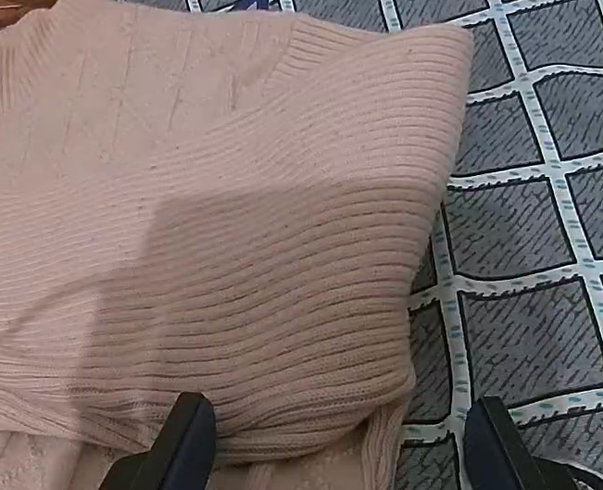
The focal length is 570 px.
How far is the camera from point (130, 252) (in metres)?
0.151

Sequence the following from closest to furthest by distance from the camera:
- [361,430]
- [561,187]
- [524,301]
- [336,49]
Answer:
[361,430]
[524,301]
[561,187]
[336,49]

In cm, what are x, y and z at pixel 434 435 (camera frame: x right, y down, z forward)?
(2.8, 4.1, 11.5)

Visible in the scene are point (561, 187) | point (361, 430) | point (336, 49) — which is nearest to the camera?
point (361, 430)

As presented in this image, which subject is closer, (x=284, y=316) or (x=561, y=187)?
(x=284, y=316)

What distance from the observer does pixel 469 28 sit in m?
0.197

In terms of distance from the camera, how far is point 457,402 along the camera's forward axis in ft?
0.393

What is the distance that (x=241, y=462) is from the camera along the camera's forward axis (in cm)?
11.3

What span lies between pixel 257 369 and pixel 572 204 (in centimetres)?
10.3

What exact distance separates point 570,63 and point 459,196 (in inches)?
2.78

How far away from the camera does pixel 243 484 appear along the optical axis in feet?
0.359

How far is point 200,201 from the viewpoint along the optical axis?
6.17 inches

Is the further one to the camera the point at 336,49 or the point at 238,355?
the point at 336,49

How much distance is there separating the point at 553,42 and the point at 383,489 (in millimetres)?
163

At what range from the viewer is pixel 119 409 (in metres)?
0.121

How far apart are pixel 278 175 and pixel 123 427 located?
0.076 meters

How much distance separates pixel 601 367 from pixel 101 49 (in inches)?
9.09

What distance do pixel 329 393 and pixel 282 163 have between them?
70 millimetres

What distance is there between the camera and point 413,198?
0.454 ft

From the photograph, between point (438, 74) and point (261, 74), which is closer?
point (438, 74)

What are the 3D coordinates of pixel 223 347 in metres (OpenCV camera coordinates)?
(-0.017, 0.023, 0.124)

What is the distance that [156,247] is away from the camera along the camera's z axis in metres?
0.149

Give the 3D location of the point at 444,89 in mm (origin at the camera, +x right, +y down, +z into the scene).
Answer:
(41, -46, 159)
